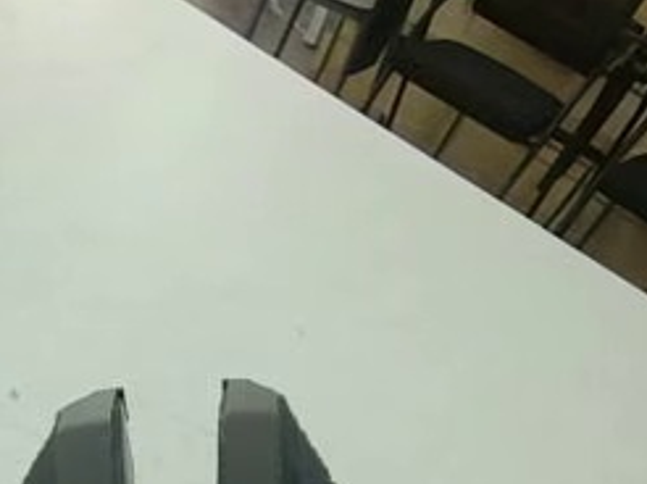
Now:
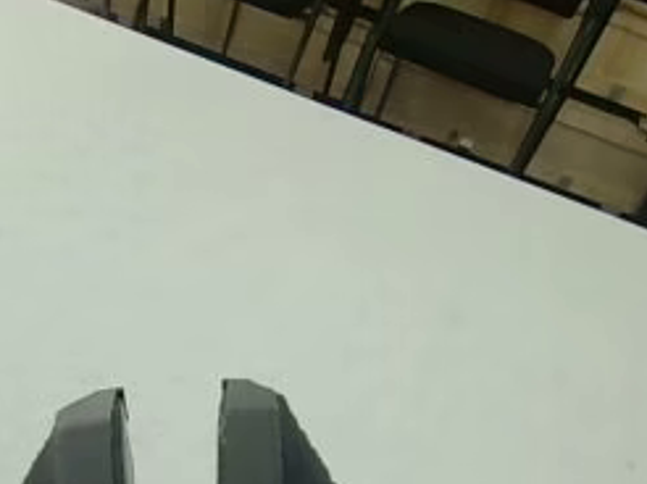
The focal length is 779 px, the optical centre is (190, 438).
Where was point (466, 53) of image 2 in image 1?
out of view
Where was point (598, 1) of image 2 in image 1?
out of view
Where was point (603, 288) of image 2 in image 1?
out of view
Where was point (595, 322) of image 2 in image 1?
out of view
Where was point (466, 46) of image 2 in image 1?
out of view
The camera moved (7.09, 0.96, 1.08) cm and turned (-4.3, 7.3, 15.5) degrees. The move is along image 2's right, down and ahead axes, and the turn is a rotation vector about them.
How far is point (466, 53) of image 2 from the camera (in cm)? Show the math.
In image 1: out of view, so can't triangulate
Depth by eye ≈ 196.1 cm
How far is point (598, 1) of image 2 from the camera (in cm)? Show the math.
In image 1: out of view, so can't triangulate
Depth by eye ≈ 206.2 cm
